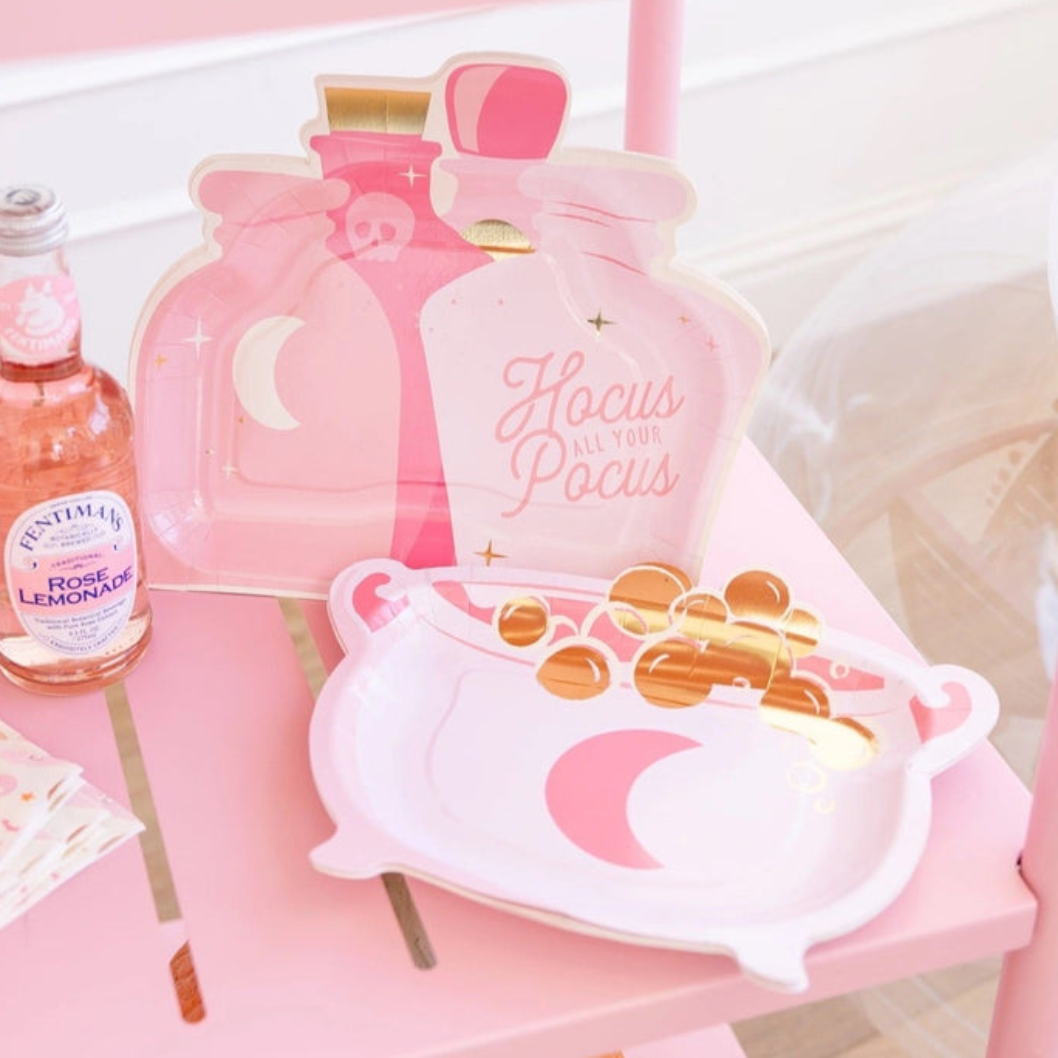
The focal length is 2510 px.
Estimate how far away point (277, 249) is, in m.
0.89
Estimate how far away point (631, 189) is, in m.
0.85
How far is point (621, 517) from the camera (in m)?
0.92
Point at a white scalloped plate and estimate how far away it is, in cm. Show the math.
Position in the image: (627, 769)
Endpoints: (316, 713), (928, 825)
Apparent size = √((928 − 316)² + (825 − 713)²) = 622 px
Physical size ≈ 21.3 cm
Depth = focal length × physical size / apparent size = 2510 × 21.3 / 622 = 86.0 cm
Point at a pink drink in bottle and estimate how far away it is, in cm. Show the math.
Position in the image: (53, 469)
Endpoints: (20, 186), (76, 692)
Apparent size = √((76 − 20)² + (692 − 186)²) = 509 px
Physical size ≈ 17.1 cm
Depth = focal length × physical size / apparent size = 2510 × 17.1 / 509 = 84.3 cm
